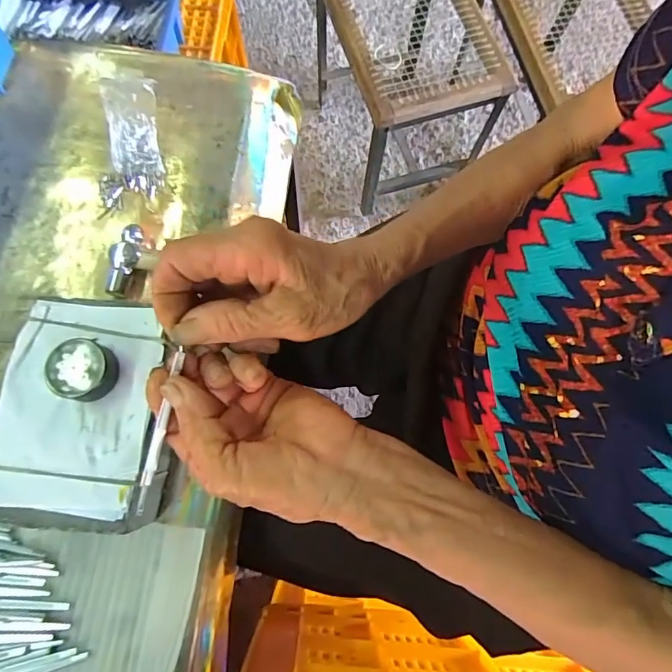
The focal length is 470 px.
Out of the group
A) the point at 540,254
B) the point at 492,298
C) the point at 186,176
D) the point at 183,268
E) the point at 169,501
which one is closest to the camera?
the point at 183,268

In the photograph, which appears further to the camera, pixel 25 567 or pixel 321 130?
pixel 321 130

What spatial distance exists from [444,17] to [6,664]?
147.3 centimetres

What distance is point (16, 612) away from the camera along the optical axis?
1.040ft

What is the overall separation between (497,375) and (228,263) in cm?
18.6

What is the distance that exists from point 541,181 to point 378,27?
3.956ft

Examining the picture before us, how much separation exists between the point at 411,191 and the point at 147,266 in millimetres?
803

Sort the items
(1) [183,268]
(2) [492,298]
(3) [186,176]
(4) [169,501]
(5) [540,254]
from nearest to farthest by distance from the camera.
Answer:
1. (1) [183,268]
2. (5) [540,254]
3. (2) [492,298]
4. (4) [169,501]
5. (3) [186,176]

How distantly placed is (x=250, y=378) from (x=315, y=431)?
0.132 feet

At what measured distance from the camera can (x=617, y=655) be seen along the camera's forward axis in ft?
0.704

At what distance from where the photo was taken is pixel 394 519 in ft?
0.715

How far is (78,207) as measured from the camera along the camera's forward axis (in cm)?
41.4

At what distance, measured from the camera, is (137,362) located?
0.314 metres

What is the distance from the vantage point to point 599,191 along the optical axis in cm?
25.2

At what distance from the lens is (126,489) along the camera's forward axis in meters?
0.291

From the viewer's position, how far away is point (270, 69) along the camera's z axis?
1.214 m

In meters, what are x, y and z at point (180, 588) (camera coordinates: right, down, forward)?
(-0.105, 0.171, 0.317)

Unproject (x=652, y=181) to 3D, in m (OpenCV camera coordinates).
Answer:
(0.156, -0.076, 0.231)

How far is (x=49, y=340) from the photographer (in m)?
0.315

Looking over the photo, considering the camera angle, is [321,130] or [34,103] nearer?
[34,103]

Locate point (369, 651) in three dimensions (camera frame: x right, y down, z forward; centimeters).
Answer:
(3.3, 31.5, 46.7)

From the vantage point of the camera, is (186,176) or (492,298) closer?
(492,298)

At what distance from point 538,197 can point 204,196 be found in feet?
0.913
